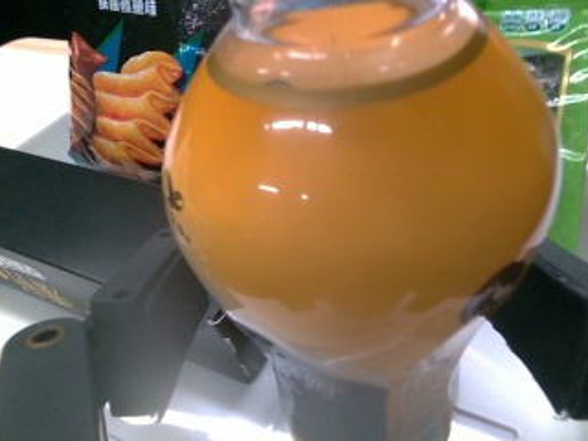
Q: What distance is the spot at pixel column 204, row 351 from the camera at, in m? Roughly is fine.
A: 0.15 m.
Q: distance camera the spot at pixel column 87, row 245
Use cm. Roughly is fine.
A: 15 cm.
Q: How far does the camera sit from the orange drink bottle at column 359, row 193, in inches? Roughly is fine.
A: 2 in.
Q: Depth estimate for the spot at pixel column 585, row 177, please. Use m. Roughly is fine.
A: 0.17 m.
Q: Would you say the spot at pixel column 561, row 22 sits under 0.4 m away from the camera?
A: Yes.
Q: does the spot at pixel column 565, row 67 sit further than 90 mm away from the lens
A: Yes.
